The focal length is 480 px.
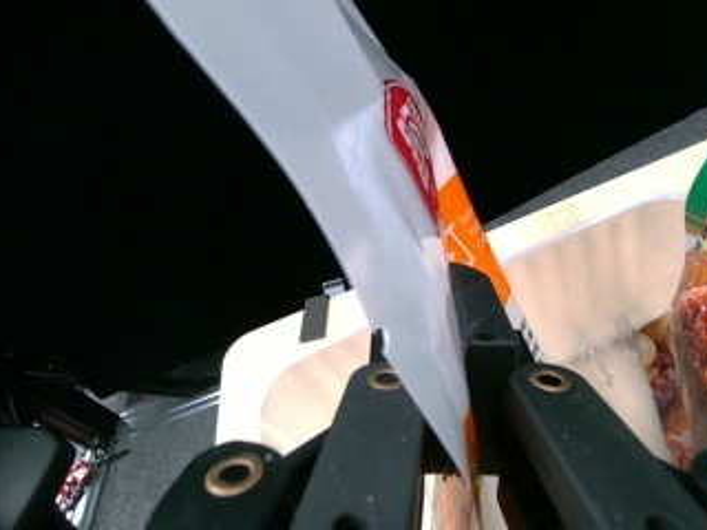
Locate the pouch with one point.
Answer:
(412, 208)

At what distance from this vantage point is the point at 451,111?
0.90 meters

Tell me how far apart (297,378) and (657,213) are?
198mm

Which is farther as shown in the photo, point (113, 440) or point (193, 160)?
point (113, 440)

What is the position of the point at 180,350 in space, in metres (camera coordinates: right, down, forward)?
(-0.404, 0.200, 1.163)

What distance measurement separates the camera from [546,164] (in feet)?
3.33

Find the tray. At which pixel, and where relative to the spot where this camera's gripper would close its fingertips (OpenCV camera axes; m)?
(577, 274), offset (0.100, -0.001, 0.133)

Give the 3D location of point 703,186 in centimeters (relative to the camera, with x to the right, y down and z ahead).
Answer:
(15.1, -3.4, 19.4)

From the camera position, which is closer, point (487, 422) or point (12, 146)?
point (487, 422)

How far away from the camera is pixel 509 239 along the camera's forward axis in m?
0.38

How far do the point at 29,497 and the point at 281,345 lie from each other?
18.8 centimetres

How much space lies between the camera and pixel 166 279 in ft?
3.37

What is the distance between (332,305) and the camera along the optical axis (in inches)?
15.87

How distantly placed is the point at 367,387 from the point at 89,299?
1.11 m

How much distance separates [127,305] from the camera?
1061 millimetres

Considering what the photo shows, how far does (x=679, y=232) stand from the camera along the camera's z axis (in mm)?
230

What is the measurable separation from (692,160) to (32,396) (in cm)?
133.4

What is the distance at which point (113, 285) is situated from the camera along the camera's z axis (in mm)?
1024

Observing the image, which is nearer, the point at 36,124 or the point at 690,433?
the point at 690,433
